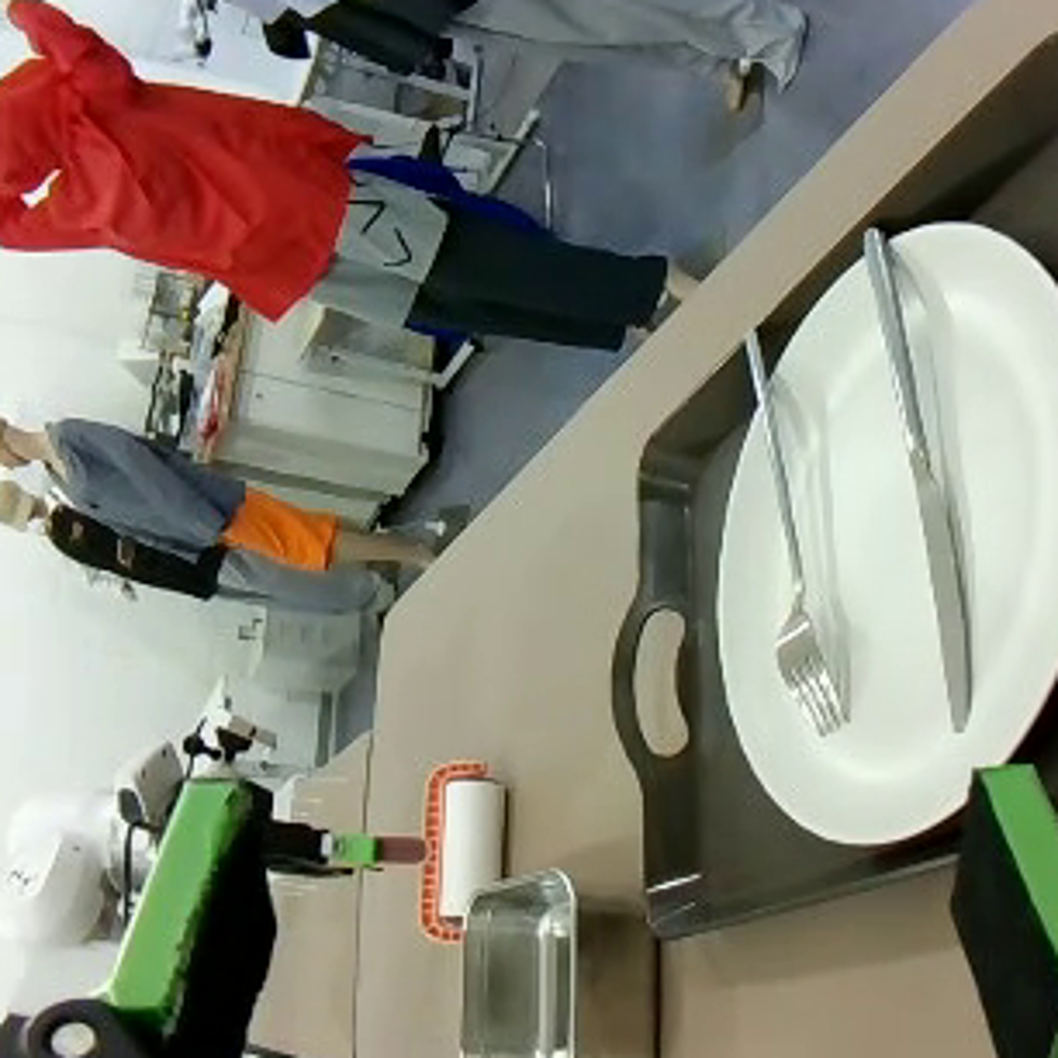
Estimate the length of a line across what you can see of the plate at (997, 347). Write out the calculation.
True size ≈ 25.5 cm
Edge pixels: (843, 843), (975, 227)
Apparent size = √((975 − 843)² + (843 − 227)²) = 630 px
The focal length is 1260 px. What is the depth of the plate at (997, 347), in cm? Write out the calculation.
Depth = focal length × true size ÷ apparent size = 1260 × 25.5 ÷ 630 = 51.0 cm
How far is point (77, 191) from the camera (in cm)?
232.1
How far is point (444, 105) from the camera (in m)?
5.171
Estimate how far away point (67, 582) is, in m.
5.057
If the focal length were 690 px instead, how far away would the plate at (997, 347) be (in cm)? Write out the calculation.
Depth = focal length × true size ÷ apparent size = 690 × 25.5 ÷ 630 = 27.9 cm
